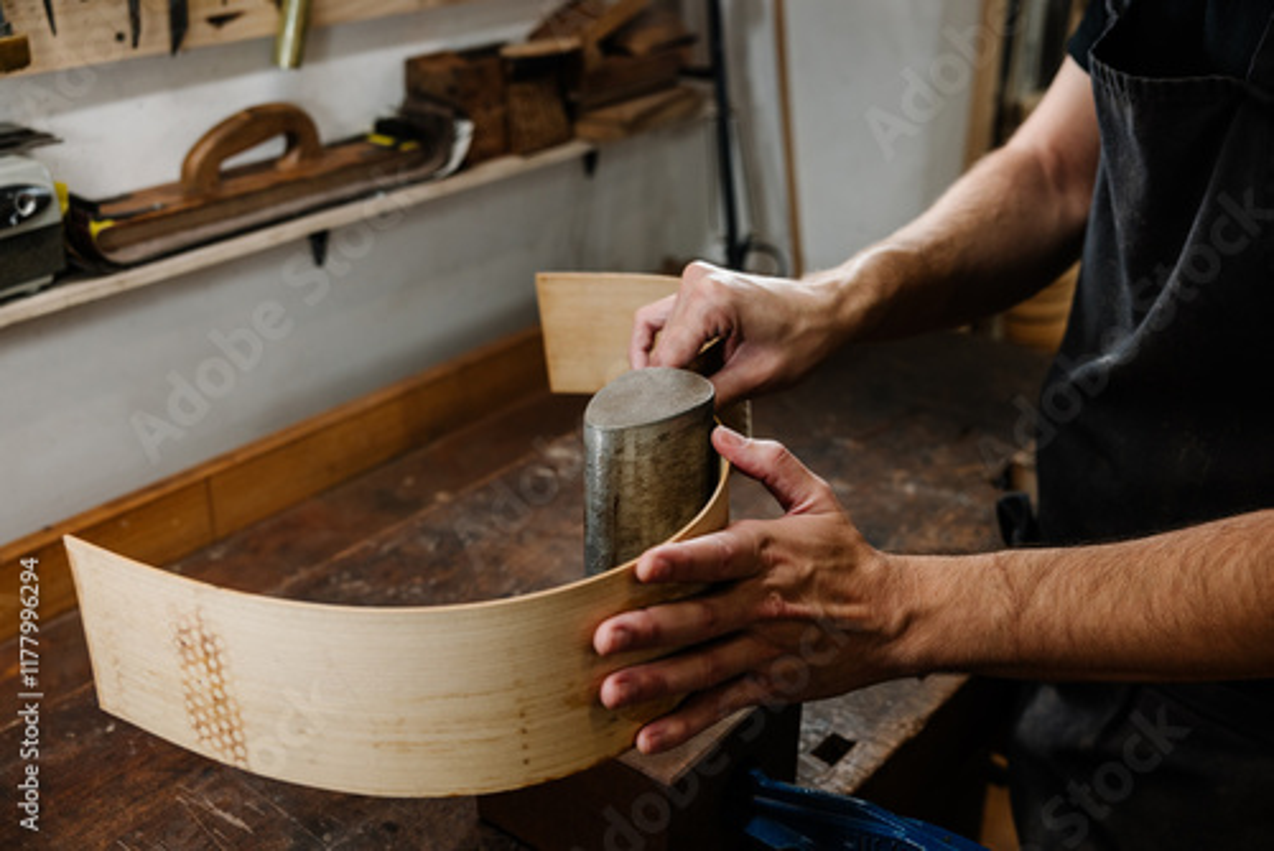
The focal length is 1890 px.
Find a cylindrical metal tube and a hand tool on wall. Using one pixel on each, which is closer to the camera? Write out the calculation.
Cylindrical metal tube: pixel (645, 462), depth ≈ 101.6 cm
Hand tool on wall: pixel (248, 187), depth ≈ 164.9 cm
Compare the depths: 101.6 < 164.9
Closer to the camera: cylindrical metal tube
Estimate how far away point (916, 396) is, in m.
1.763
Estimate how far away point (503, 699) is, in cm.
93.2
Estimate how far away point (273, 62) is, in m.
1.720
